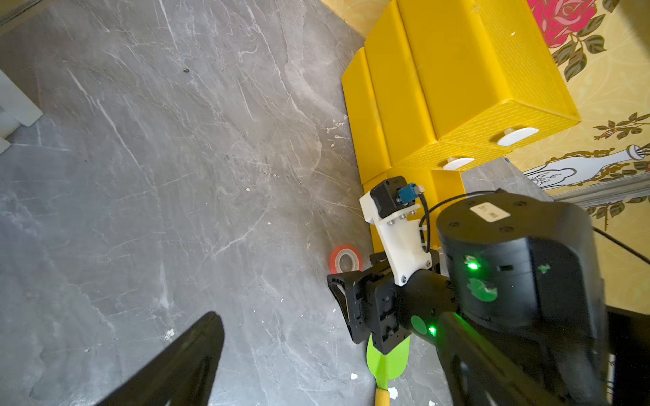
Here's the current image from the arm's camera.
The actual distance between the surface at (x=424, y=81) and the surface at (x=94, y=17) is close to 0.404 m.
The distance from the camera to the surface at (x=583, y=68) is 0.471 m.
The estimated depth of the surface at (x=252, y=370) from the camera is 0.247 m.
The surface at (x=316, y=171) and the surface at (x=424, y=81) differ in depth, and the closer of them is the surface at (x=424, y=81).
In this image, the depth of the surface at (x=590, y=230) is roughly 0.119 m.
Straight-line distance, the surface at (x=583, y=68) to the surface at (x=316, y=171): 0.603 m.
The photo places the surface at (x=173, y=68) at a depth of 0.299 m.
From the lens, the surface at (x=94, y=17) is about 0.273 m away.
